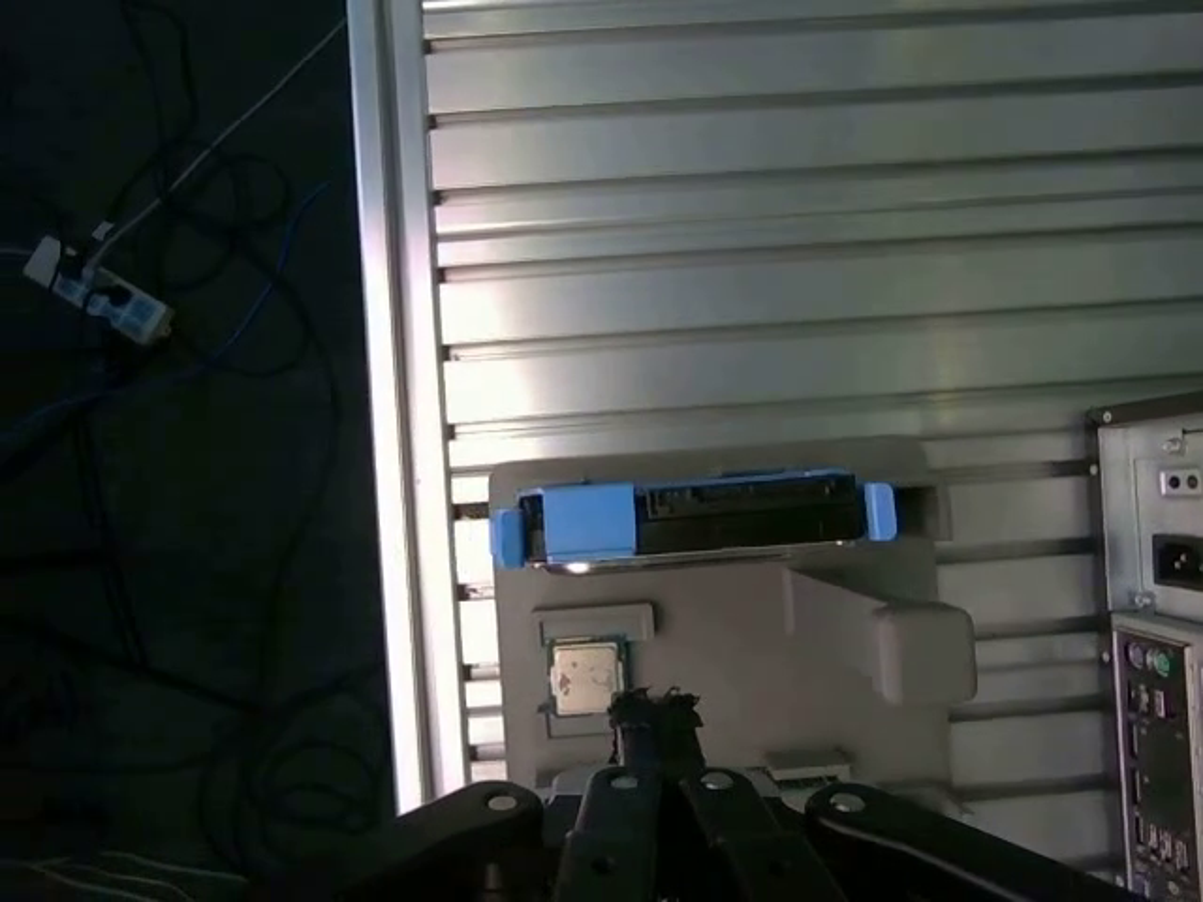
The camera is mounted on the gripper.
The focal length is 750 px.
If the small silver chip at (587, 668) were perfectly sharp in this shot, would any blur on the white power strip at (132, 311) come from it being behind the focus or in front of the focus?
behind the focus
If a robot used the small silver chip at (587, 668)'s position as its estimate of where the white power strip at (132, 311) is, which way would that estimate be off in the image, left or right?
right
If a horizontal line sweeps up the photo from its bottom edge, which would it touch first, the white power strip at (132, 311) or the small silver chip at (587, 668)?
the small silver chip
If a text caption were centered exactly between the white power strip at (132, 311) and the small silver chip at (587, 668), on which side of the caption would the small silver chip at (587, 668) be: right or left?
right
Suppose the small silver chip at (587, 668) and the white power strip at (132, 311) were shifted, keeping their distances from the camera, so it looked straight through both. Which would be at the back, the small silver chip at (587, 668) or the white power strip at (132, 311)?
the white power strip
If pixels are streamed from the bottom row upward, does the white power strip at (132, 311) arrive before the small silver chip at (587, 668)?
no
